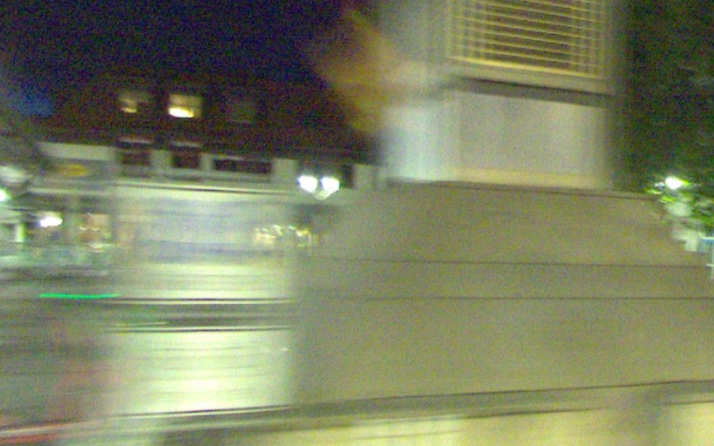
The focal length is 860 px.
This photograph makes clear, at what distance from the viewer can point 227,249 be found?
4.86 m

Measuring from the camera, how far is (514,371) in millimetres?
5990

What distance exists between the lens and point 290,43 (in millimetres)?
4975

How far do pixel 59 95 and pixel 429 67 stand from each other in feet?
163

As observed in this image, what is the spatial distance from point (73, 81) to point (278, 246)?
53.0 metres

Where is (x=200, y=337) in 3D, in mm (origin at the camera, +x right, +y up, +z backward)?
(-811, -591, -4837)

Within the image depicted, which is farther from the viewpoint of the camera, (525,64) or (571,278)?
(525,64)

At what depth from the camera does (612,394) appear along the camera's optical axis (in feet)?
19.8

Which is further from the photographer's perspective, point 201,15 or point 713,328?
point 713,328

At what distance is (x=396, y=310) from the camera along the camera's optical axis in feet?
20.1

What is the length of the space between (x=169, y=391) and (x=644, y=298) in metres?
3.73

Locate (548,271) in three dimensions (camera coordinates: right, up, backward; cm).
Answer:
(150, -36, -663)

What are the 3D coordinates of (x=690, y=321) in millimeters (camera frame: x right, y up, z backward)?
(2704, -767, -6620)

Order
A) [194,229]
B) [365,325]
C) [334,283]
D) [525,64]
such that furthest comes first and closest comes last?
[525,64]
[334,283]
[365,325]
[194,229]

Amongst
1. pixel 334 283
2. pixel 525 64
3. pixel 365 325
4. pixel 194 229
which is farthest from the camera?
pixel 525 64

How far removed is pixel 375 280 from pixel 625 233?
2293mm

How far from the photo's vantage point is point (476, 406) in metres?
5.39

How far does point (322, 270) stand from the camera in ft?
23.7

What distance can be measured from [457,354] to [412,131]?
280 cm

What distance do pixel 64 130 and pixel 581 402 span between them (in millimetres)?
50512

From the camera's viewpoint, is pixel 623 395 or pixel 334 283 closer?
pixel 623 395

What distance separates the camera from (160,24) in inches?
189

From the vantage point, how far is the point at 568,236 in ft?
22.5
